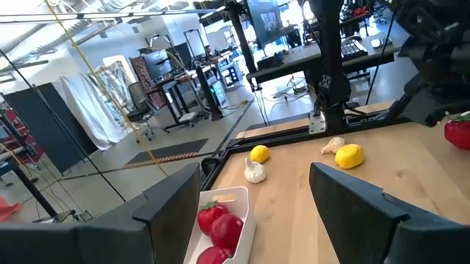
Q: Looking through the gripper camera, what's the vertical distance between the gripper's aim line and the red fruit at column 214, row 209 in inches? Return JSON. Count up as positive.
A: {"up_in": -10.1}
Q: Looking through the gripper camera, what's the vertical distance between the gripper's aim line and the white basket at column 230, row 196 in inches? Return JSON. Use signs: + is up.
A: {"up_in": -9.7}
Q: How much do the fingers need to go left or right to get in line with the red fruit at column 214, row 209 in inches? Return JSON. Use signs: + is left.
A: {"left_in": 2.2}
Q: left or right for the white basket
Return JSON.
A: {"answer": "left"}
Q: Would the red fruit at column 214, row 209 remain out ahead of the end effector after it moves 18 inches forward? Return JSON.
A: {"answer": false}
Q: Question for the scene: gripper goes 6 inches ahead in its facing direction — is the white basket still beyond it? Return JSON.
A: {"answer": true}
